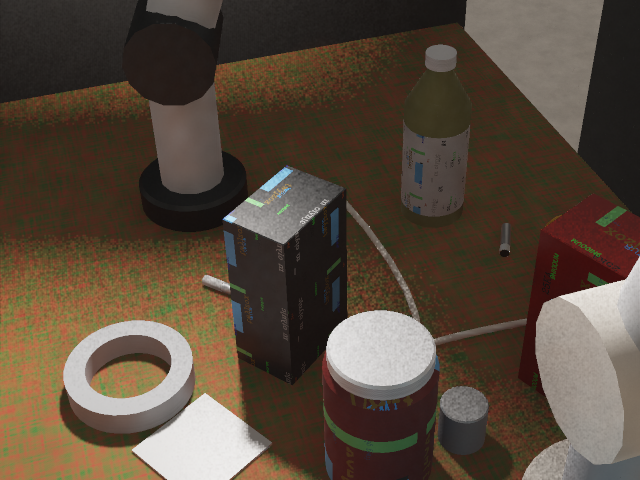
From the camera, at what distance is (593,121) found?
1579 millimetres

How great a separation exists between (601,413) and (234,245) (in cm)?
33.8

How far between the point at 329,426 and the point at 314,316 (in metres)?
0.14

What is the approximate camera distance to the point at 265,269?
2.637 feet

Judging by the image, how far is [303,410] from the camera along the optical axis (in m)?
0.85

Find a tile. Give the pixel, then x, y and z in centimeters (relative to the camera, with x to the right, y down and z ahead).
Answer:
(202, 444), at (-9.9, 17.2, 82.6)

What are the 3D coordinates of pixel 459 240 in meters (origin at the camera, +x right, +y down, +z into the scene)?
(0.145, 0.001, 1.026)

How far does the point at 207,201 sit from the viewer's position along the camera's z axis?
1.03 meters

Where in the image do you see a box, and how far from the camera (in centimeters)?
(287,271), 79.3 centimeters

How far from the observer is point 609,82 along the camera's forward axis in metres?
1.51

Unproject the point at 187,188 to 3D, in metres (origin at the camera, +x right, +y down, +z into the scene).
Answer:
(-0.139, -0.054, 1.036)

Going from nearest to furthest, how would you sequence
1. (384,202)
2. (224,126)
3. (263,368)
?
(263,368), (384,202), (224,126)

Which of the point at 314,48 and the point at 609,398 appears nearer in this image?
the point at 609,398

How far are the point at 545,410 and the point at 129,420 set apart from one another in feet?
1.17

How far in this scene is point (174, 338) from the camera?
89.3cm

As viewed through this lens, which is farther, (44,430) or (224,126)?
(224,126)

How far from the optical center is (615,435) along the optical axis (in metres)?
0.58

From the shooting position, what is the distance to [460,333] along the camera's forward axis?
913mm

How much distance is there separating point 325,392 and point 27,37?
70.4 centimetres
